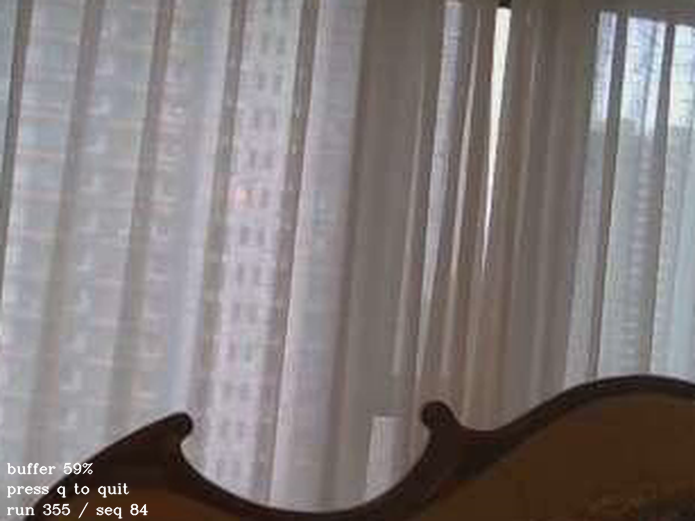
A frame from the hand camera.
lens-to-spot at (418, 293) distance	2.56 m
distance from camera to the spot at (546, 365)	2.62 m
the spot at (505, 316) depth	2.61 m
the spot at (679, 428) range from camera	1.96 m
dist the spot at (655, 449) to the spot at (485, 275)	0.82 m
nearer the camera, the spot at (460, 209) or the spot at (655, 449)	the spot at (655, 449)
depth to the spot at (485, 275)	2.61 m
